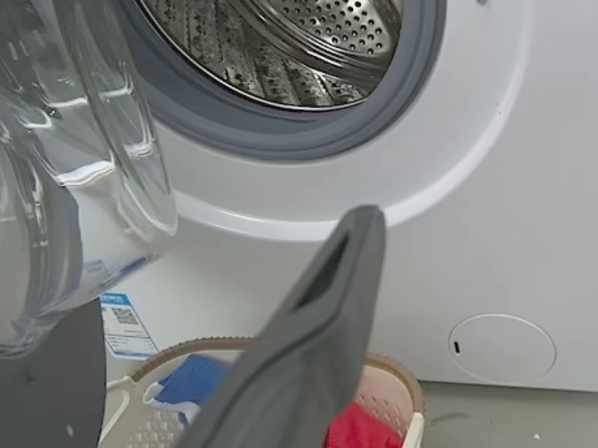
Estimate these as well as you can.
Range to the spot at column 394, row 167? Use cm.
57.7

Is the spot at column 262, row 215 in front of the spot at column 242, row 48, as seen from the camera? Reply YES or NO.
YES

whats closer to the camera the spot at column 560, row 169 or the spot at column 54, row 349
spot at column 54, row 349

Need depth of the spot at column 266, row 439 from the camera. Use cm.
7.8

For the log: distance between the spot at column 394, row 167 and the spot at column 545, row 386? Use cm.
29.9

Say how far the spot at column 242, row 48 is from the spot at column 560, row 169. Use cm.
53.8

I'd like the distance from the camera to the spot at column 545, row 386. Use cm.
66.2

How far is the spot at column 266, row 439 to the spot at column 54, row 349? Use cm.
30.4

